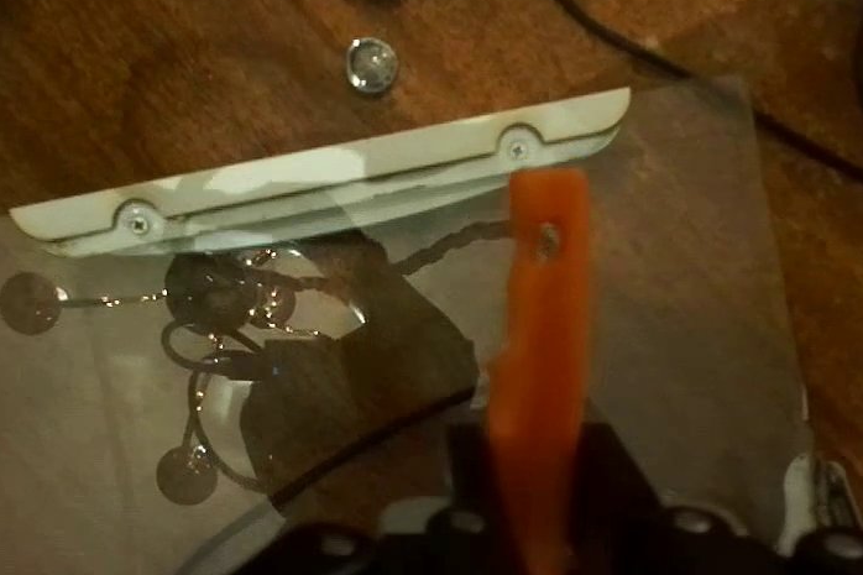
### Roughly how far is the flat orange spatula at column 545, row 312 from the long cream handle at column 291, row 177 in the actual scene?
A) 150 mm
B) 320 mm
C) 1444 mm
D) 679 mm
A) 150 mm

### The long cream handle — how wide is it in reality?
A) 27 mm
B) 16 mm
A) 27 mm

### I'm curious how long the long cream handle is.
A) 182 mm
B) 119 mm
A) 182 mm

